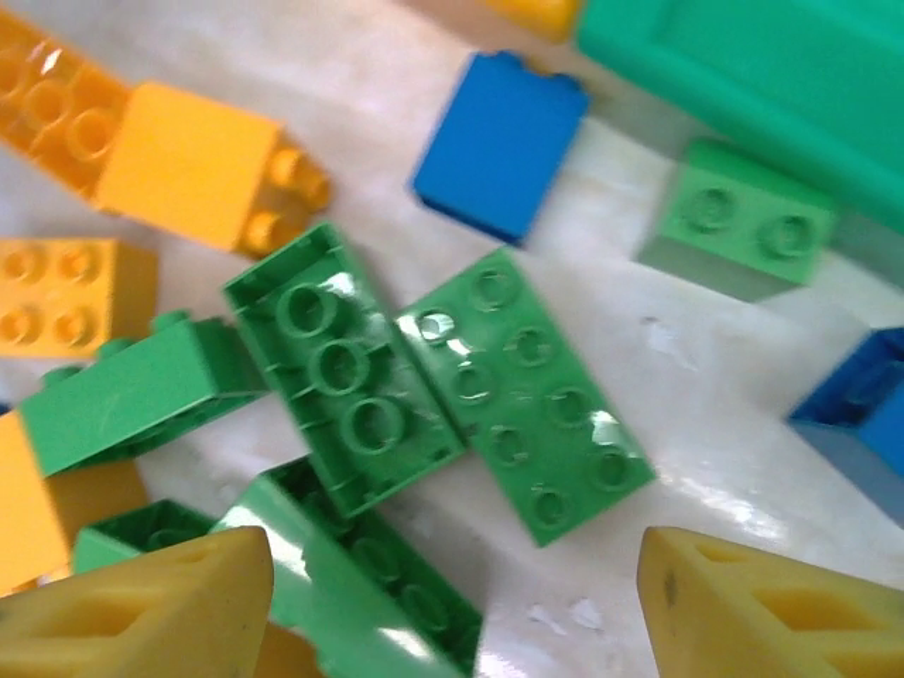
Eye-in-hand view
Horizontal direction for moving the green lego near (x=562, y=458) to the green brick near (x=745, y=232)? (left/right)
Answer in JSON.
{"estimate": "right"}
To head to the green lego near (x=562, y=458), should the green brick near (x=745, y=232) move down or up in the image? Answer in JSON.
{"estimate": "down"}
